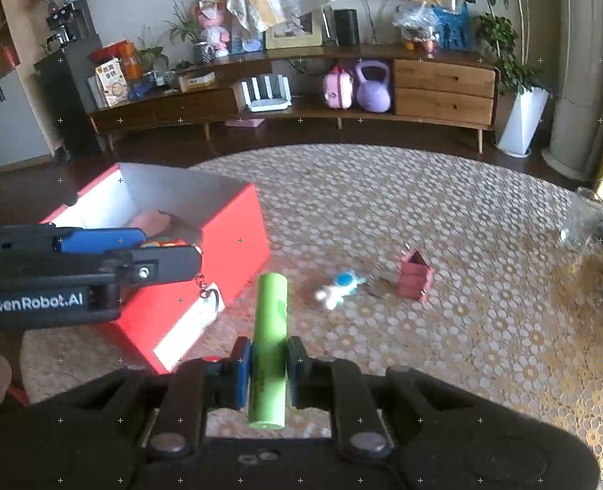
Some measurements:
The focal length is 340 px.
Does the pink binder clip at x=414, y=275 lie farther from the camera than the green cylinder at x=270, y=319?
Yep.
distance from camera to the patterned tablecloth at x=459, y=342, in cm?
31.6 centimeters.
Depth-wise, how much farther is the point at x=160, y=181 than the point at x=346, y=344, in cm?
13.1 centimeters.
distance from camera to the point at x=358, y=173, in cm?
57.1 centimeters.
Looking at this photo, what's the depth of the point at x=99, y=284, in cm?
10.5 centimeters.
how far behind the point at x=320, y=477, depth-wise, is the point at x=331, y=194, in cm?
48.2 centimeters.
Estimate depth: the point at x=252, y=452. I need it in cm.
5.3 centimeters.
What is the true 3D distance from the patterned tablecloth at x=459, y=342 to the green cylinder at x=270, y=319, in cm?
26.4 centimeters.
